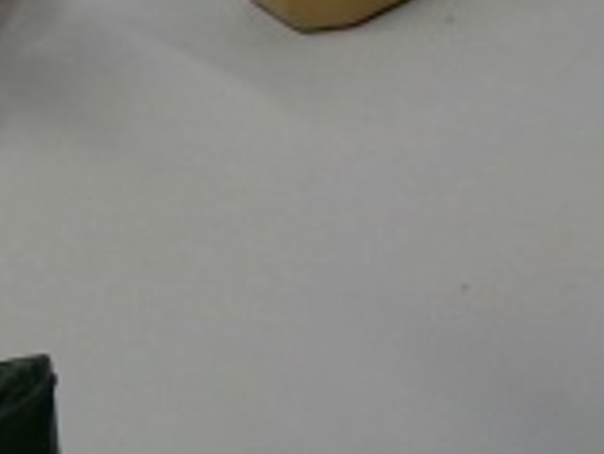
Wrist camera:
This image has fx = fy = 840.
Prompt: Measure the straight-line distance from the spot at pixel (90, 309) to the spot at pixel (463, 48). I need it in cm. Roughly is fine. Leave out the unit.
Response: 14

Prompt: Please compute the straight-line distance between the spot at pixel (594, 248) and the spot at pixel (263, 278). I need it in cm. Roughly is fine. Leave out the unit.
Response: 8

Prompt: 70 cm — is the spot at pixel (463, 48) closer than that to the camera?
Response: Yep

